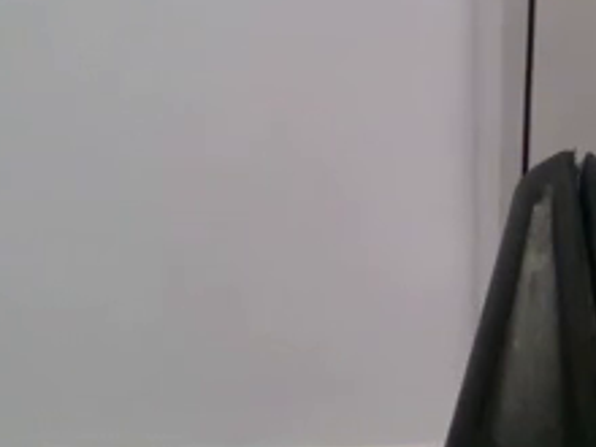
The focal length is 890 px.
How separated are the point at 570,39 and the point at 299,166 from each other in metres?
0.449

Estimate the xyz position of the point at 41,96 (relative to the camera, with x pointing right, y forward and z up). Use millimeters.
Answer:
(-196, 759, 100)

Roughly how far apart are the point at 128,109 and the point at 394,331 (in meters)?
0.331

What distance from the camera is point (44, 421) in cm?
102.8

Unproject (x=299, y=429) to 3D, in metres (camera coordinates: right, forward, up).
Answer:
(0.003, 1.008, -0.229)

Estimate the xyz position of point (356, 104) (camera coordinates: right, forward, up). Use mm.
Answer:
(47, 726, 97)

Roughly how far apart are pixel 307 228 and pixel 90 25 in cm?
24.4

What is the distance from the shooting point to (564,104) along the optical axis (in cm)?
35.6

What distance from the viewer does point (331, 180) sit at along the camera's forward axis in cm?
77.6

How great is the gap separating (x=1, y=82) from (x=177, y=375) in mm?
353

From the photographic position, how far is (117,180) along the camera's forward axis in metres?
0.804

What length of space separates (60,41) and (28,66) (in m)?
0.036

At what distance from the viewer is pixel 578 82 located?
0.349 metres

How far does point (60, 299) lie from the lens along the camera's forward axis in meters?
0.904

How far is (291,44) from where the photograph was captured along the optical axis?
70.1cm

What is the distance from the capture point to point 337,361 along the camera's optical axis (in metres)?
0.928

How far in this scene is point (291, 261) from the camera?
2.761 feet
